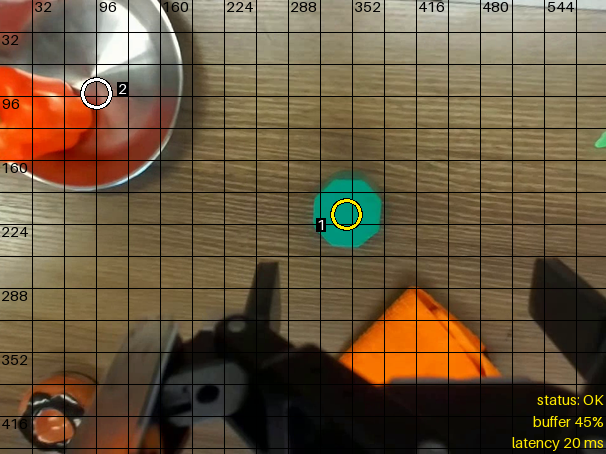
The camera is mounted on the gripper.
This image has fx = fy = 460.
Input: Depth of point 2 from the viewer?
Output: The depth is 0.296 m.
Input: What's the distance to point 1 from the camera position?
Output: About 0.272 m.
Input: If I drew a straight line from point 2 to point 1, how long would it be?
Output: Best guess: 0.173 m.
